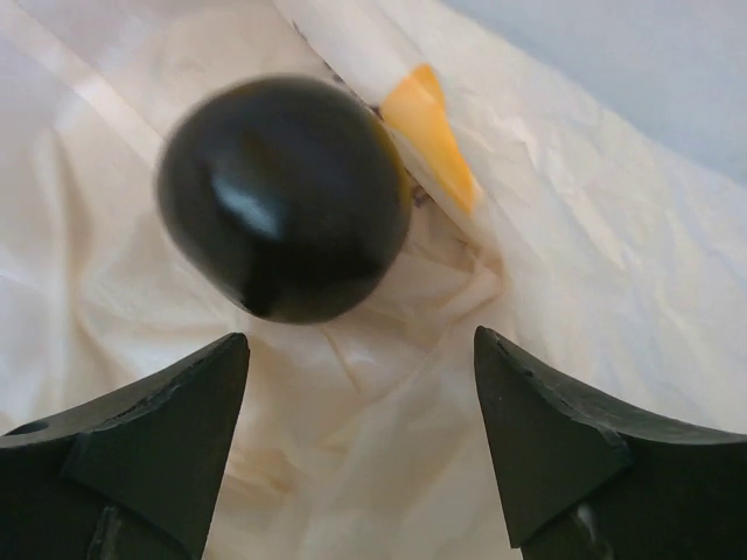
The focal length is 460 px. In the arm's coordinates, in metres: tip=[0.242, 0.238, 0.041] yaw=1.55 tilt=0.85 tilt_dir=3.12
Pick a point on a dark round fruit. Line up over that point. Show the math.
Dark round fruit: pixel (283, 196)
Spot straight below the gripper: (360, 338)
Gap right in the image ≈ -0.015 m
Gap up in the image ≈ 0.040 m
Image right, in the arm's axes = (cos(yaw), sin(yaw)) = (cos(1.55), sin(1.55)) = (0.021, 1.000)
Image up, in the arm's axes = (-sin(yaw), cos(yaw)) = (-1.000, 0.021)
Move = gap right × image right + gap up × image up = -0.015 × (0.021, 1.000) + 0.040 × (-1.000, 0.021) = (-0.040, -0.014) m
New position = tip + move = (0.242, 0.238) + (-0.040, -0.014) = (0.202, 0.224) m
Length of the move = √((-0.040)² + (-0.014)²) = 0.042 m
Lined up already (within 0.02 m)? 0.042 ≥ 0.02, so no
